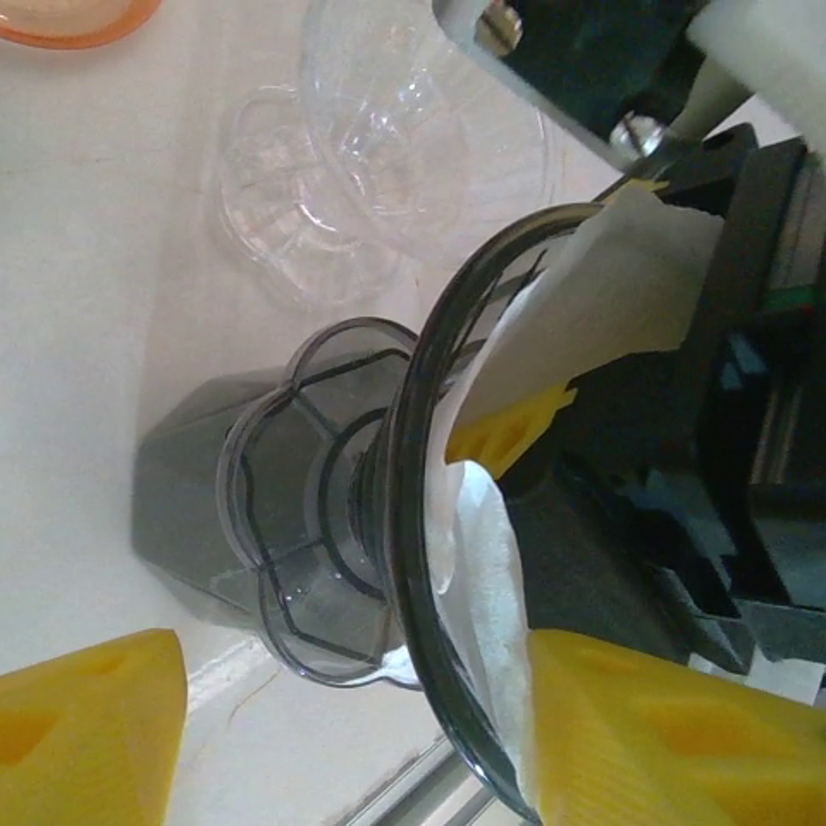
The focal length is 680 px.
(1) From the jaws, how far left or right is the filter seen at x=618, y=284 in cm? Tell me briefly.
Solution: 4.1 centimetres to the right or so.
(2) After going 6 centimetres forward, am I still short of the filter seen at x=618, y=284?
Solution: no
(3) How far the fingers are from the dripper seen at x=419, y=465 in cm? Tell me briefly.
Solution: Around 3.0 centimetres to the dripper seen at x=419, y=465.
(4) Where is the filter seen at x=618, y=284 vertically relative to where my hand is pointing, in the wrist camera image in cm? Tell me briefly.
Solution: Target offset 4.5 centimetres up.
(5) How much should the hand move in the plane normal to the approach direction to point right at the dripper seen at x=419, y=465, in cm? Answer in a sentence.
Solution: Move 0.8 centimetres to the right and 2.8 centimetres up.
